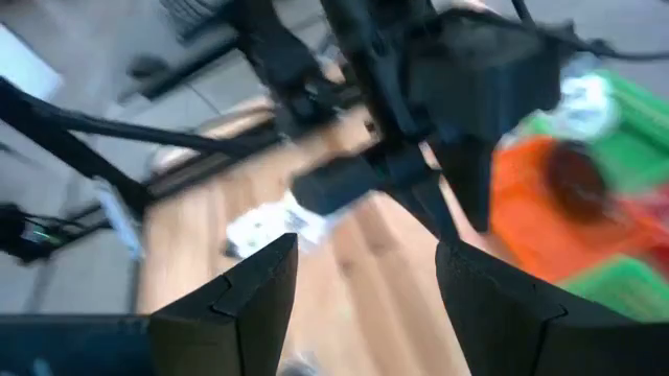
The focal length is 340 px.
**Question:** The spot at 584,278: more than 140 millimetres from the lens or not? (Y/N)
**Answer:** Y

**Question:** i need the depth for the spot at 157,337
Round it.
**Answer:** 4 centimetres

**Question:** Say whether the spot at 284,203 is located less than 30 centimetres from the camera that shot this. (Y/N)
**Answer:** N

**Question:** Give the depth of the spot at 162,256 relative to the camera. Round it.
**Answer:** 56 centimetres

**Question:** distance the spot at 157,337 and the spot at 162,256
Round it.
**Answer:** 60 centimetres

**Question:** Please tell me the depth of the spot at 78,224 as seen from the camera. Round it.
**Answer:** 67 centimetres

